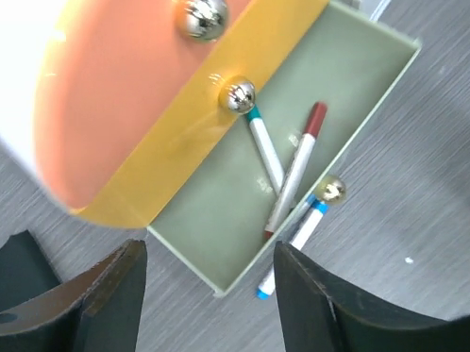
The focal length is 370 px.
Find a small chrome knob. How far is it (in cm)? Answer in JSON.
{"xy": [201, 8], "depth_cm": 14.9}
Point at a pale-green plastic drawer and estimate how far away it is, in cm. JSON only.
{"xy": [350, 59], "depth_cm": 28.0}
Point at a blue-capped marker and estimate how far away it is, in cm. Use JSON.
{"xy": [316, 211], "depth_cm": 32.5}
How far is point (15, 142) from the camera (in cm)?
15.9
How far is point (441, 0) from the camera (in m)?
0.338
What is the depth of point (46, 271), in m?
0.376
